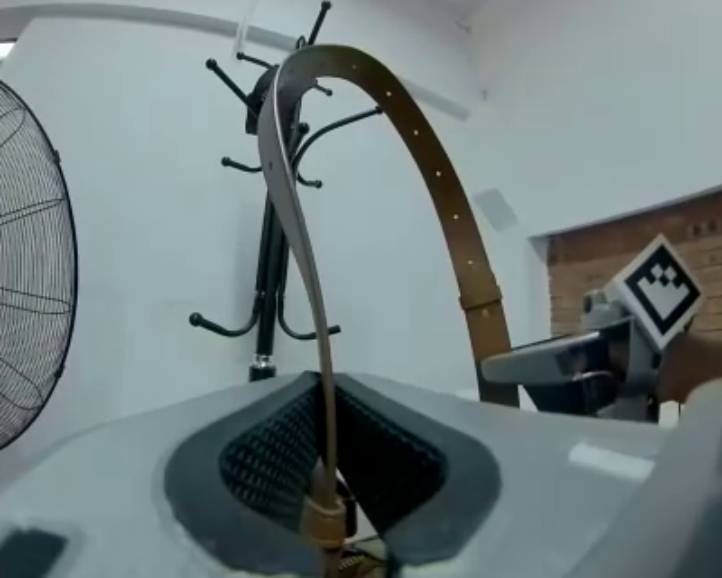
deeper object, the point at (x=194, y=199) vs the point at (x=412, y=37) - The point at (x=412, y=37)
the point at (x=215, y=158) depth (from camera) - 76 centimeters
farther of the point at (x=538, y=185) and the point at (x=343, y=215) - The point at (x=538, y=185)
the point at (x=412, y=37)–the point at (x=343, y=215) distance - 127 centimeters
